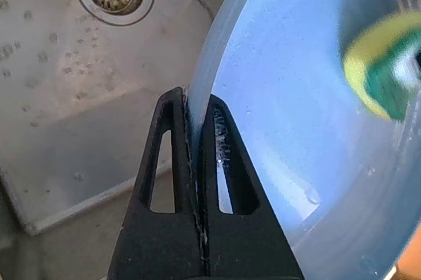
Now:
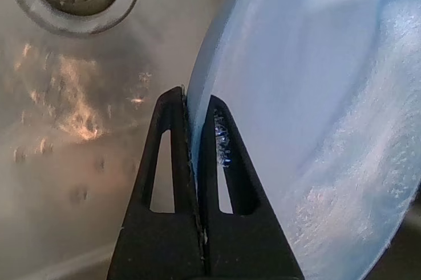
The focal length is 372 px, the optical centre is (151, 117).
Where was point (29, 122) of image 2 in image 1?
[98, 83]
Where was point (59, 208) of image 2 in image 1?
[126, 137]
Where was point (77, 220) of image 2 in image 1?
[140, 145]
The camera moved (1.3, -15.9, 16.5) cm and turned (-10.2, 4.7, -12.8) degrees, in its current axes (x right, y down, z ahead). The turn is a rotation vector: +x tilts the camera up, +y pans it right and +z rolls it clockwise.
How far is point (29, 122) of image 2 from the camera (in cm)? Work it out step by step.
Match in image 1: (98, 83)
Lens distortion: small
Without the rotation = (98, 83) rotated by (10.2, -4.7, 12.8) degrees = (81, -1)
Shift in y = -1 - 122 = -123 px
Pixels from centre = -1 - 117 = -118 px
Depth = (focal length × move down - pixels from centre × move ahead) / shift = (372 × (-15.9) - (-118) × 16.5) / (-123) = (-5914.8 - (-1947)) / (-123) = -3967.8 / (-123) = 32.3 cm
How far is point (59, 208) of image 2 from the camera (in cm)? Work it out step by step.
Match in image 1: (126, 137)
Lens distortion: small
Without the rotation = (126, 137) rotated by (10.2, -4.7, 12.8) degrees = (99, 61)
Shift in y = 61 - 208 = -147 px
Pixels from centre = 61 - 117 = -56 px
Depth = (focal length × move down - pixels from centre × move ahead) / shift = (372 × (-15.9) - (-56) × 16.5) / (-147) = (-5914.8 - (-924)) / (-147) = -4990.8 / (-147) = 34.0 cm
